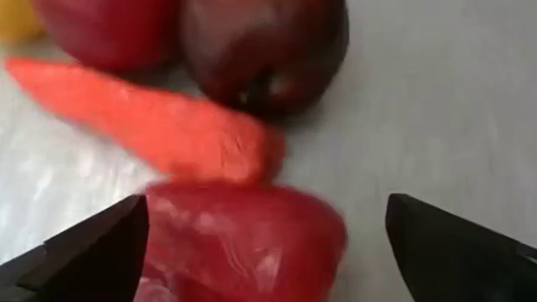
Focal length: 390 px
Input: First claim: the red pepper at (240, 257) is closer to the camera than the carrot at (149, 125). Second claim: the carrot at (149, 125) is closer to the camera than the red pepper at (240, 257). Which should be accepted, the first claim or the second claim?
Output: the first claim
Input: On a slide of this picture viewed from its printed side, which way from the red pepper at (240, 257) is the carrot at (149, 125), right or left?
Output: left
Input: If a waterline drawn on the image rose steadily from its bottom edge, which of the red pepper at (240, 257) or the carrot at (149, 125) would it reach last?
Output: the carrot
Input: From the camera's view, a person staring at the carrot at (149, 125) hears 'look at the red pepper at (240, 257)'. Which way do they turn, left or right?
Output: right
